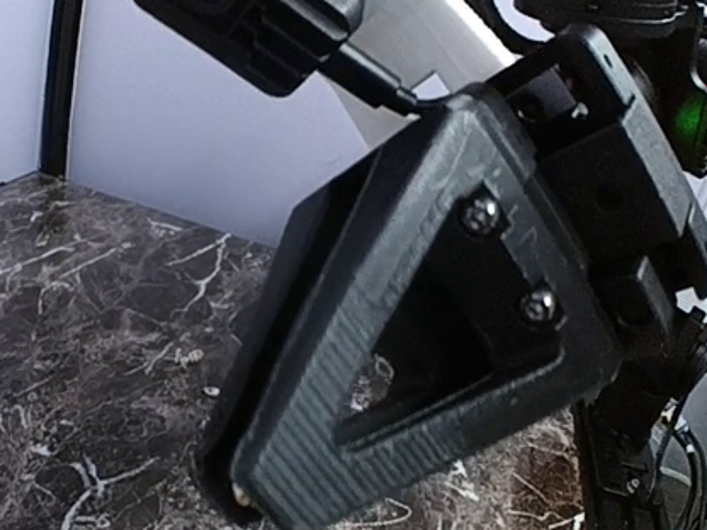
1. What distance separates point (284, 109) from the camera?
In this image, the depth of point (284, 109) is roughly 68.6 cm.
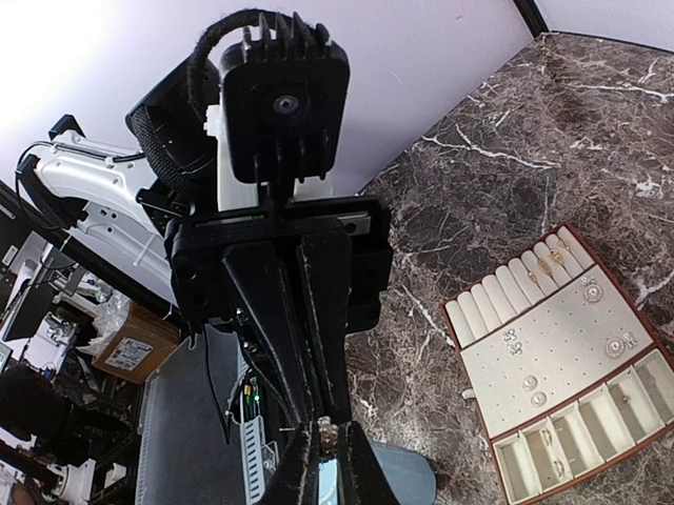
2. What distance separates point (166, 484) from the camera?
In this image, the depth of point (166, 484) is roughly 51.2 cm.
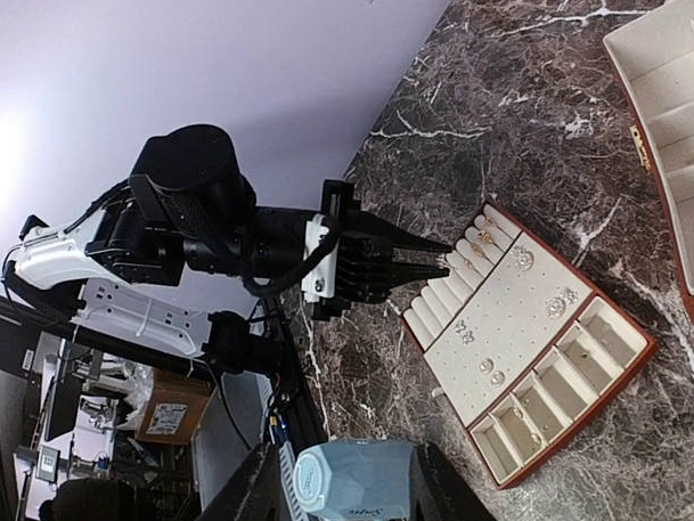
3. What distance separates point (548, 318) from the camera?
In this image, the depth of point (548, 318) is roughly 26.4 cm.
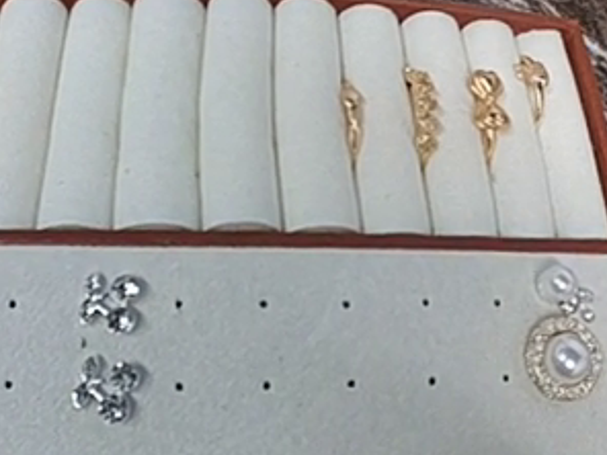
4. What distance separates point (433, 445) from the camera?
In this image, the depth of point (433, 445) is roughly 11.4 cm.
